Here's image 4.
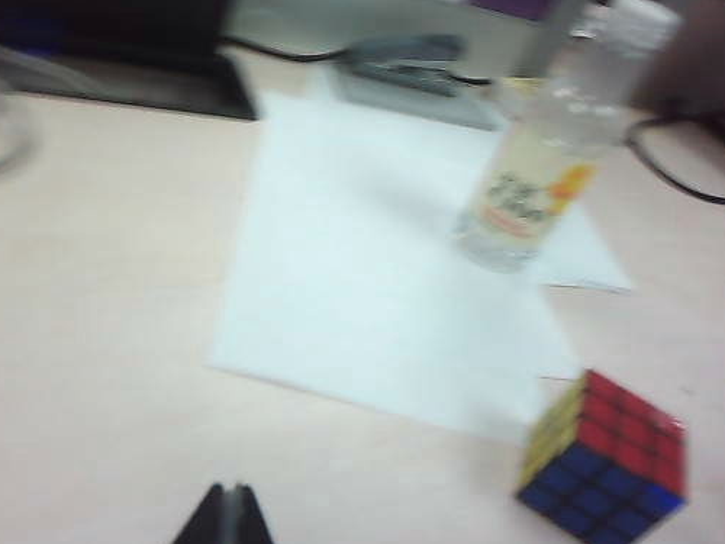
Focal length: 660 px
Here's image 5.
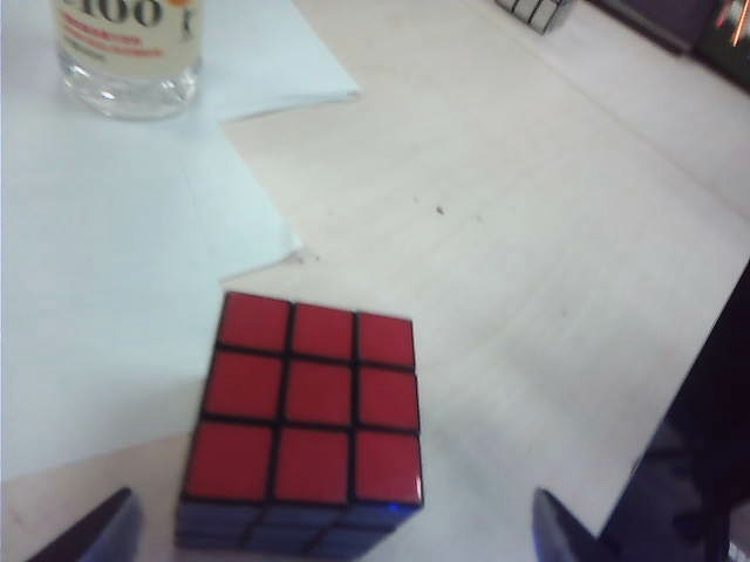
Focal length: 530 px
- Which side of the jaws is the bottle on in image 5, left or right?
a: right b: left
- b: left
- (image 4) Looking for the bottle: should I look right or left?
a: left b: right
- b: right
